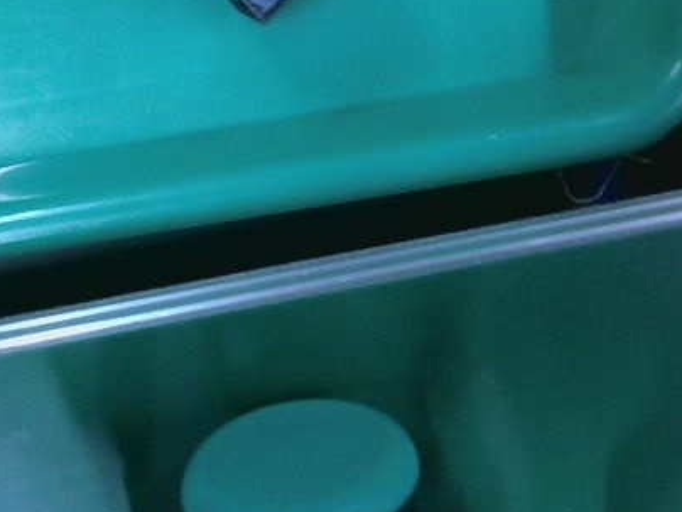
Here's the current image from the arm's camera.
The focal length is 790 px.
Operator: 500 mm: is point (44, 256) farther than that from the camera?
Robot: No.
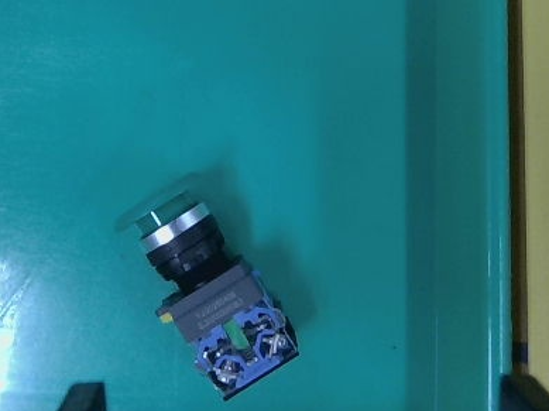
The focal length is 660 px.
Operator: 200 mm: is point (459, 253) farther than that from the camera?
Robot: Yes.
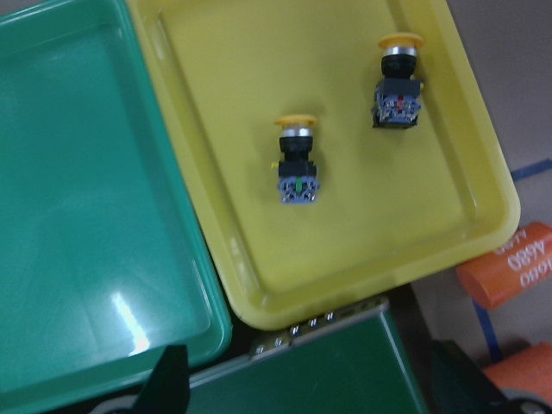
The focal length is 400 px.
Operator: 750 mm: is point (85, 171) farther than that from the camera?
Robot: No.
